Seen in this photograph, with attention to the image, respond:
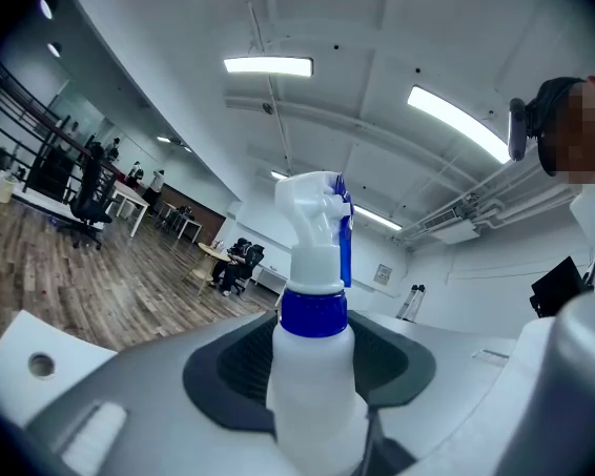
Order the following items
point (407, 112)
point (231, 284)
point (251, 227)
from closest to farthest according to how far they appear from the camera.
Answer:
point (407, 112)
point (231, 284)
point (251, 227)

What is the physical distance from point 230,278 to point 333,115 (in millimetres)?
3417

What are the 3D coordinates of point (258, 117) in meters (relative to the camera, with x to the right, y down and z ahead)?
(-0.869, -2.540, 2.838)

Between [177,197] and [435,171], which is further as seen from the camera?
[177,197]

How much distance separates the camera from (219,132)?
3021 millimetres

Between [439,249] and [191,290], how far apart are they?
16.549 feet

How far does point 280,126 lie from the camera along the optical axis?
234.4 centimetres

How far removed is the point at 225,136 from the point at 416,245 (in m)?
5.757

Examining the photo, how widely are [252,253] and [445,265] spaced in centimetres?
410.6

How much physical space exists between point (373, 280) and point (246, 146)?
5.189 metres

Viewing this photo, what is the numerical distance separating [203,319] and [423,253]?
15.929ft

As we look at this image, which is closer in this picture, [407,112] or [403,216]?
[407,112]

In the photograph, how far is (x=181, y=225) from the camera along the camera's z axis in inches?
198.26

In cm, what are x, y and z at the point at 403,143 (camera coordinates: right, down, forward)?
(158.2, -145.0, 189.3)

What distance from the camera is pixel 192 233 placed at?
16.827 ft

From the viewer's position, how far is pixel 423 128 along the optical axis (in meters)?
1.540

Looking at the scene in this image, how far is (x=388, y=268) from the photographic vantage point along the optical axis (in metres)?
4.091

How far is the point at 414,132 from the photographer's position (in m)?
1.670

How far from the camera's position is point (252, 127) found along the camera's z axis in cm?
321.7

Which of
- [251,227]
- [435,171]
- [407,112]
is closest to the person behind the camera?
[407,112]

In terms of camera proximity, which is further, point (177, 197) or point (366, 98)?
point (177, 197)

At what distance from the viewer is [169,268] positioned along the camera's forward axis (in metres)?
2.419

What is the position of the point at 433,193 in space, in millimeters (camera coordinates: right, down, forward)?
(2522, -829, 2303)
